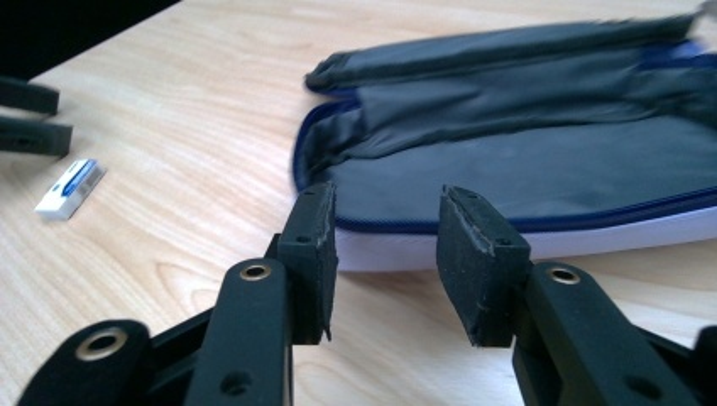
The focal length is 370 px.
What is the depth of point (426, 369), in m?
0.141
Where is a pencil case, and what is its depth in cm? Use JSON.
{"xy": [553, 115], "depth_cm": 21.3}
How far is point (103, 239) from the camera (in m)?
0.211
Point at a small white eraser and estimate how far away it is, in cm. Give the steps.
Pixel: (73, 186)
Edges: (58, 179), (82, 200)
Size in the image = sqrt((82 - 58)**2 + (200 - 179)**2) = 32 px
Actual size ~ 2.1 cm
Depth = focal length * actual size / size in the image = 370 * 2.1 / 32 = 24.3 cm
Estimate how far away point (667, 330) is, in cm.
13.8
